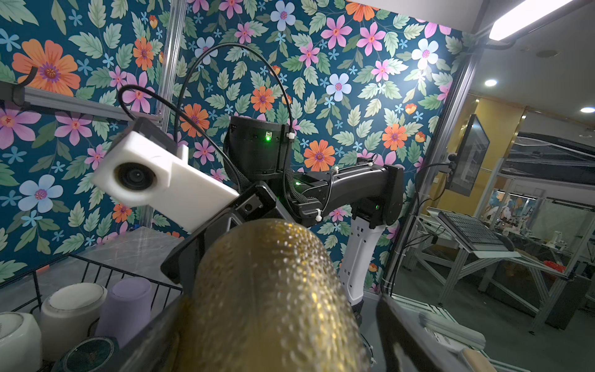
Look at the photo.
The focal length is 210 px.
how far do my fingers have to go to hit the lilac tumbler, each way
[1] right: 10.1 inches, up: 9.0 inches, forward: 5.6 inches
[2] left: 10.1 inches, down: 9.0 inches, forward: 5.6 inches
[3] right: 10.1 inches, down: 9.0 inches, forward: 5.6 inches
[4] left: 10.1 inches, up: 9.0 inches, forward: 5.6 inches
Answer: [2] left: 10.1 inches, down: 9.0 inches, forward: 5.6 inches
